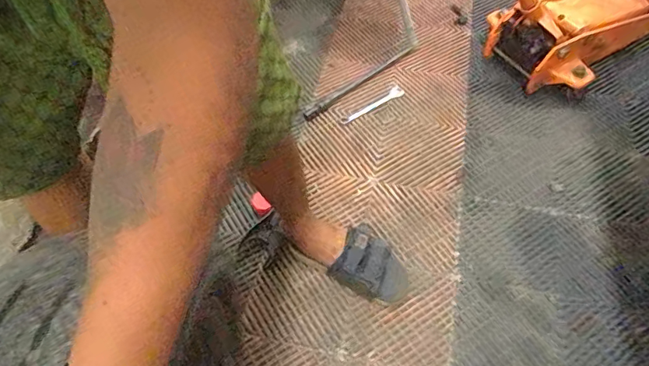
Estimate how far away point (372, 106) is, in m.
1.230
